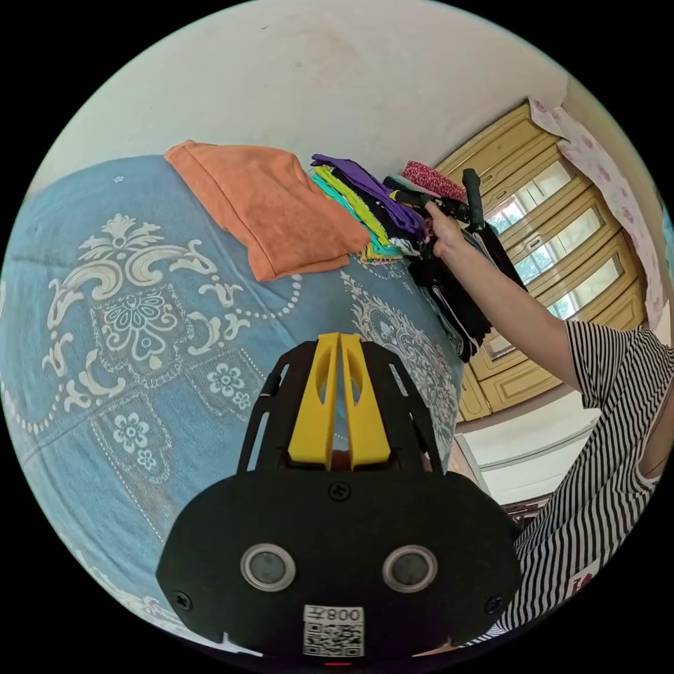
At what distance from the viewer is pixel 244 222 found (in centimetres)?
19.6

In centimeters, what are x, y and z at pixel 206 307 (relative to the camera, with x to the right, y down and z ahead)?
(-12.1, -3.3, 15.2)

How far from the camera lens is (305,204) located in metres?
0.283

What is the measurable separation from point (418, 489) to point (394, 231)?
429 millimetres

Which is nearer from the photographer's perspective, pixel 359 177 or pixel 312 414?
pixel 312 414

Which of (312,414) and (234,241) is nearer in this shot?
(312,414)

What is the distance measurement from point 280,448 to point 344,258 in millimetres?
293

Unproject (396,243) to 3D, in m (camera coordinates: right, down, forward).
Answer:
(0.115, -0.208, 0.368)

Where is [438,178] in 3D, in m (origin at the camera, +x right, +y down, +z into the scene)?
(0.426, -0.719, 0.614)

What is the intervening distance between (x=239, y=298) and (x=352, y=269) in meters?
0.193

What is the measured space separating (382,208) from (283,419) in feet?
1.484

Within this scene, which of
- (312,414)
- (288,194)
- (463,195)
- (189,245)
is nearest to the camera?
(312,414)

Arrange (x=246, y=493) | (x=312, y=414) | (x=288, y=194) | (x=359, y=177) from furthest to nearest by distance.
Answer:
(x=359, y=177)
(x=288, y=194)
(x=312, y=414)
(x=246, y=493)

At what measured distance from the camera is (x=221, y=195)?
0.619 feet

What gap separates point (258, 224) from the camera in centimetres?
20.7

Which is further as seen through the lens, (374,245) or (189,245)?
(374,245)

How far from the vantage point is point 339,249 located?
28.6 cm

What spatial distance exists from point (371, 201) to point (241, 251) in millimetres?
328

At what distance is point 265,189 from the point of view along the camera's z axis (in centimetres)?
23.4

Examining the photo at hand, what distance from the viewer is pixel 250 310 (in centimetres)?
17.8

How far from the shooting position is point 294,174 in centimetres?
31.0

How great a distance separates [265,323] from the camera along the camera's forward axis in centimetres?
18.3

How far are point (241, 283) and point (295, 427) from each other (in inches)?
6.62
